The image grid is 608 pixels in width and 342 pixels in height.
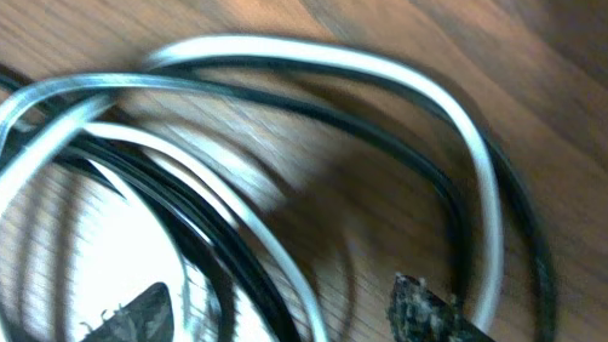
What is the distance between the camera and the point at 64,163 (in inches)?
4.47

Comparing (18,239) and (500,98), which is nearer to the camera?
(500,98)

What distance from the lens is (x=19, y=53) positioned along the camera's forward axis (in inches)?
4.40

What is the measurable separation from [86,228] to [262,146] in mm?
62

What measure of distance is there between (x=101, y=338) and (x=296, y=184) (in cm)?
5.9

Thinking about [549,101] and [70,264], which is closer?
[549,101]

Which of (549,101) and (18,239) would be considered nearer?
(549,101)

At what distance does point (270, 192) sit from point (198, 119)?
29 millimetres

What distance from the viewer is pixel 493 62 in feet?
0.324

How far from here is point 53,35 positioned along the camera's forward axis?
0.110 meters

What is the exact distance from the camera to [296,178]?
10.8 cm

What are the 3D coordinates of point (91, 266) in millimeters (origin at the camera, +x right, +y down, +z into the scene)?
(-67, 30, 118)

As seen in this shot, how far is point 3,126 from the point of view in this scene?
11.4 centimetres

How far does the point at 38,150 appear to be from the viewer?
11.1 centimetres

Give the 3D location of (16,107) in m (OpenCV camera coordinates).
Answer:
(-0.088, -0.020, 0.114)

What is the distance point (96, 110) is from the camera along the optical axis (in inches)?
4.34

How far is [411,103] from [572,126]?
0.038m

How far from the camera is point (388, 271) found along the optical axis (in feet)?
0.355

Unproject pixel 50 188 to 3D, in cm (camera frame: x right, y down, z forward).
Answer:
(-7.9, 0.5, 11.6)

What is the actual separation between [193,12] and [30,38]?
5.1cm
